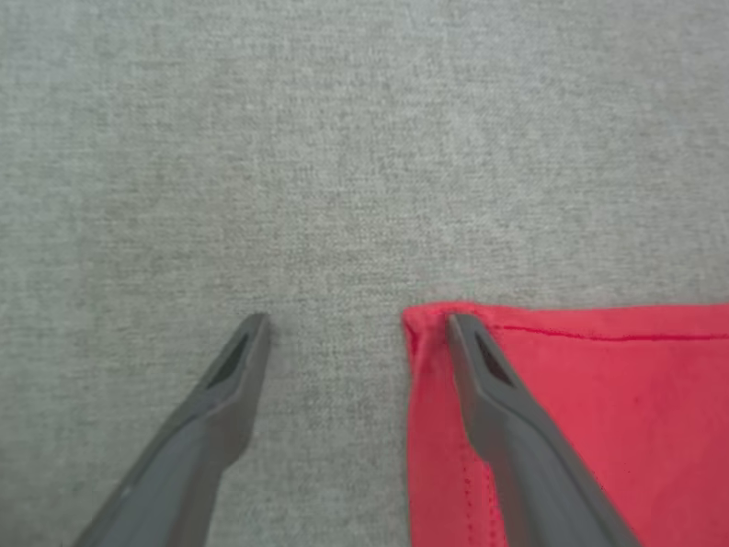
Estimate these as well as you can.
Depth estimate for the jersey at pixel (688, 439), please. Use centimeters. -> 10.2 cm.
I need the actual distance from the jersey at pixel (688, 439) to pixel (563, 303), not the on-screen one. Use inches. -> 1.7 in.
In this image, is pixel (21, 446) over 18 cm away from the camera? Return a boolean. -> False
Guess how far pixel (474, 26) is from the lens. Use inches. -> 4.4 in.
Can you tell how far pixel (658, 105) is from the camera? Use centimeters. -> 11.6 cm.
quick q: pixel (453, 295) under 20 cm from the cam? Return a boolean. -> True
